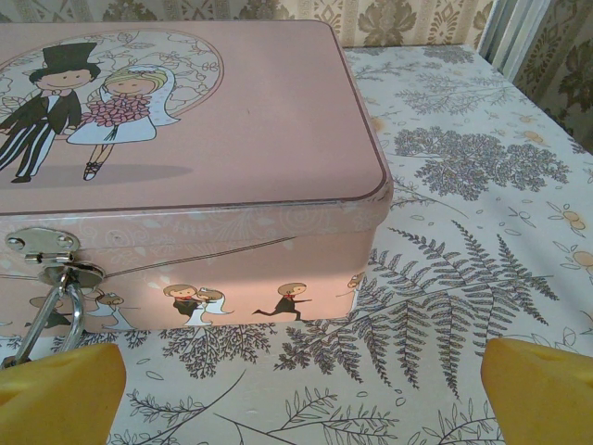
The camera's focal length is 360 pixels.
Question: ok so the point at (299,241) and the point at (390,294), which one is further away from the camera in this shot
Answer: the point at (390,294)

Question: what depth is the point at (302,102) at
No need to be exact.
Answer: 166 millimeters

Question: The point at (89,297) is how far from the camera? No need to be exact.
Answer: 149 millimeters

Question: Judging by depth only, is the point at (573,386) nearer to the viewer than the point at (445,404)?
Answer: yes

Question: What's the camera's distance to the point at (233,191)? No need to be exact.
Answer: 125 millimeters

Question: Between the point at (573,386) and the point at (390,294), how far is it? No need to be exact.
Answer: 132 millimeters

